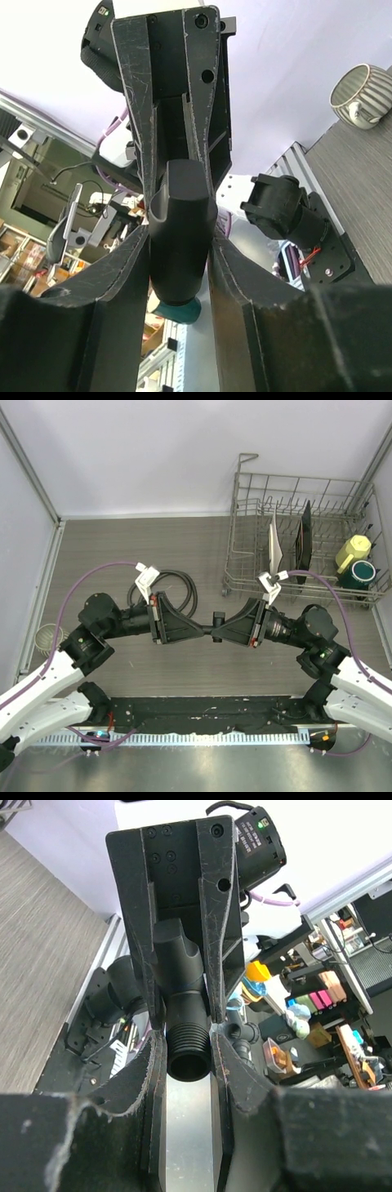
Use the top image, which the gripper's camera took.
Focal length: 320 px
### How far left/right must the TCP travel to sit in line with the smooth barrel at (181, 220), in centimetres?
Right 0.2 cm

